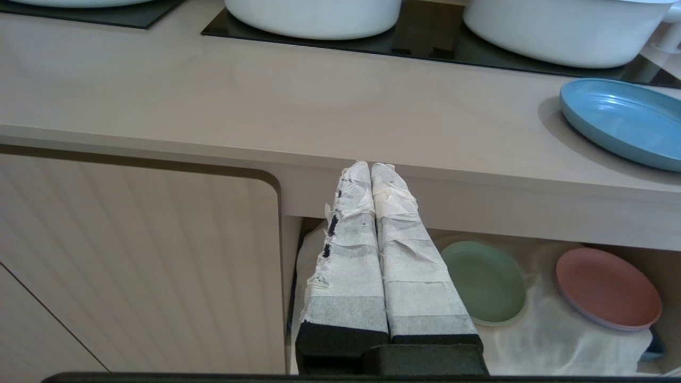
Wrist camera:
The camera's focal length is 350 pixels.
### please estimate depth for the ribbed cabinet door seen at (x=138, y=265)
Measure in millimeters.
About 490 mm.

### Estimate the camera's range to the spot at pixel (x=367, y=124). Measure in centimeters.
About 40.4 cm.

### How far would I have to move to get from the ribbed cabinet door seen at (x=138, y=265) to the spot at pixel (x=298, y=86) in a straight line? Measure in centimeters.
About 33.9 cm.

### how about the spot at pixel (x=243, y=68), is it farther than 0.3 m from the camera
Yes.

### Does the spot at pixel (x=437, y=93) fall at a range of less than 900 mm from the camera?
Yes.

